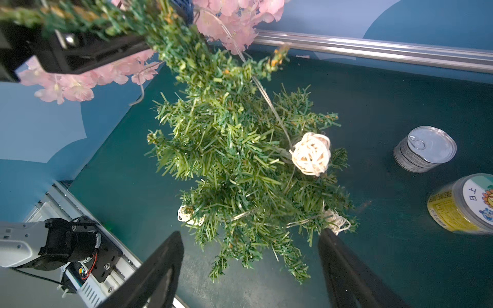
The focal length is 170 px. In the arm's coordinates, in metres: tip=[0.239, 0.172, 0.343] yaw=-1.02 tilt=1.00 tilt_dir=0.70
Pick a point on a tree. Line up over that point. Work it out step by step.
Tree: pixel (226, 138)
Going straight down, the gripper lands at: (281, 248)
Error right in the image ≈ -0.022 m
Error up in the image ≈ 0.075 m
Image right, in the arm's axes = (cos(yaw), sin(yaw)) = (cos(-1.02), sin(-1.02)) = (0.523, -0.852)
Image up, in the arm's axes = (-sin(yaw), cos(yaw)) = (0.852, 0.523)
Move = error right × image right + error up × image up = -0.022 × (0.523, -0.852) + 0.075 × (0.852, 0.523) = (0.052, 0.058) m
Goal = tip + move = (0.239, 0.172) + (0.052, 0.058) = (0.291, 0.230) m
Distance to move = √(0.052² + 0.058²) = 0.078 m
Lined up before the move (within 0.02 m)? 0.078 ≥ 0.02, so no
